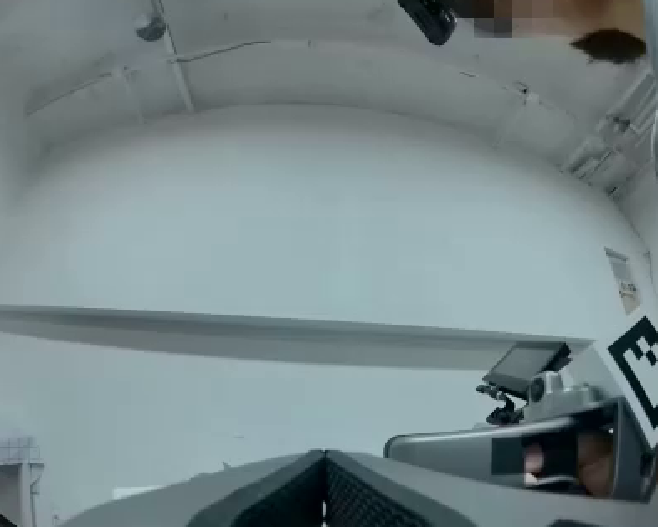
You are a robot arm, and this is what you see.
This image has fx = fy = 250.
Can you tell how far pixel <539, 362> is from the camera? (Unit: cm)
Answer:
28.1 cm
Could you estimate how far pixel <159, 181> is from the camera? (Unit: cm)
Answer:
148.5 cm
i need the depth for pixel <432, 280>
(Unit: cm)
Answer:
113.8 cm
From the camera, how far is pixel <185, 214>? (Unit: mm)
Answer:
1322 mm
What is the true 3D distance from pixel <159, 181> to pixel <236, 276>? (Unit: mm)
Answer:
990 mm
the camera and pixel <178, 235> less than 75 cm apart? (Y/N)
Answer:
N
